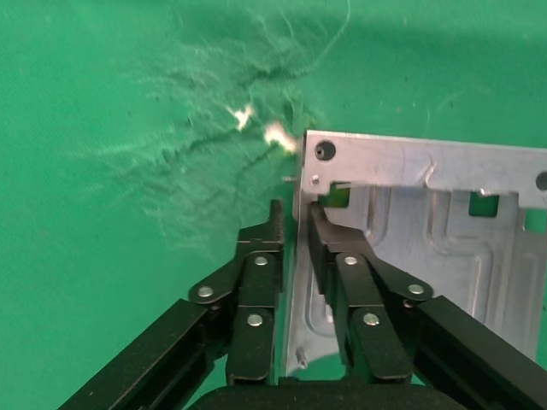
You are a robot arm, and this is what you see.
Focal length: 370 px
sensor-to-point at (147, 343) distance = 8.1 centimeters
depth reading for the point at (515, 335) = 15.9 centimeters
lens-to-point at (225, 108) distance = 16.9 centimeters
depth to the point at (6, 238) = 16.8 centimeters
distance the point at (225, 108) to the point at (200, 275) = 7.8 centimeters
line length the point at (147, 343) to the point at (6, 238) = 12.9 centimeters
